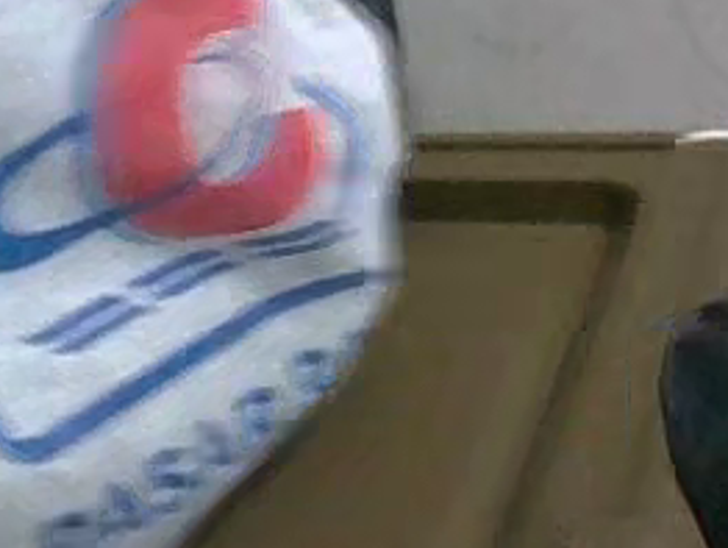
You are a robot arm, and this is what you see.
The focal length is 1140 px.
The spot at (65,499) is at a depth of 21.6cm.
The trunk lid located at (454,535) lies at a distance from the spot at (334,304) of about 5.9cm.
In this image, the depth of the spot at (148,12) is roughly 22.1cm.
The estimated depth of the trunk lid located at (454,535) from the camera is 25.7cm.
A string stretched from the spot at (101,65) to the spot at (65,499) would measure 8.5cm.
